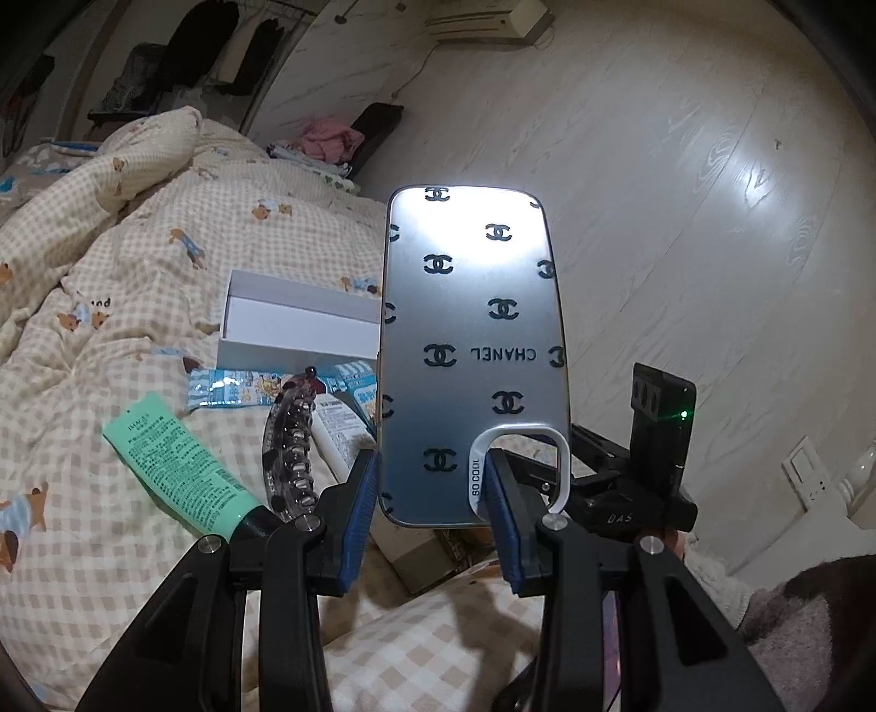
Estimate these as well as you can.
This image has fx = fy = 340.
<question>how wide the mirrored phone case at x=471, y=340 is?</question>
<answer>Looks like 72 mm.</answer>
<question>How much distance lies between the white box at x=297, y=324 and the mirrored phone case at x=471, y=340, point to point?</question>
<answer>Estimated: 322 mm.</answer>
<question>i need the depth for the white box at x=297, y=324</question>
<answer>The camera is 391 mm from the white box at x=297, y=324.</answer>
